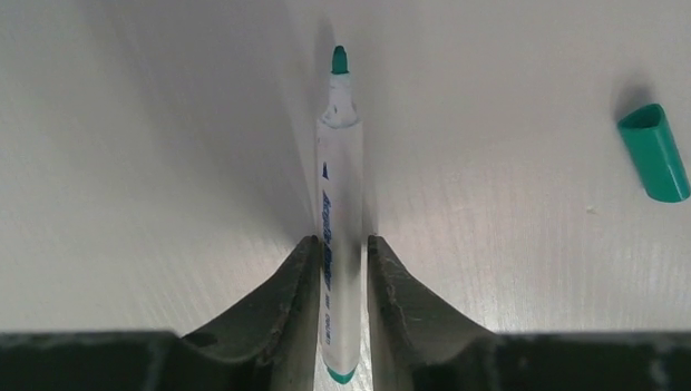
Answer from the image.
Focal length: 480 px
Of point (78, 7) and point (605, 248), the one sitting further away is point (605, 248).
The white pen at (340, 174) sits 13.2 cm from the camera.
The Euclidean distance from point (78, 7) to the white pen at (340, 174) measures 7.7 cm.
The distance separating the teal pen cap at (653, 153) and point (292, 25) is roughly 10.9 cm.
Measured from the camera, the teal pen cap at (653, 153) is 13.8 cm away.
